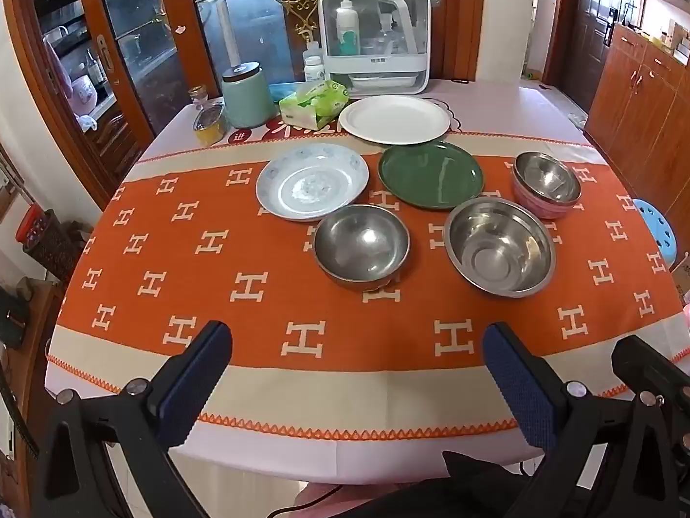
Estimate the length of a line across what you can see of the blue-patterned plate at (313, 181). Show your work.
True span ≈ 18.0 cm
Edges: (261, 205), (360, 155)
Apparent span = √((360 - 261)² + (205 - 155)²) = 111 px
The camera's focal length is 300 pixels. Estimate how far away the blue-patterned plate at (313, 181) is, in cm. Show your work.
Distance = focal length · true span / apparent span = 300 · 18.0 / 111 = 48.6 cm
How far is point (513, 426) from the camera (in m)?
0.244
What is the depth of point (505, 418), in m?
0.251
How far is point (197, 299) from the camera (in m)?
0.365
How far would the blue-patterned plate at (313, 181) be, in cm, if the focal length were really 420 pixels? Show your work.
Distance = focal length · true span / apparent span = 420 · 18.0 / 111 = 68.1 cm
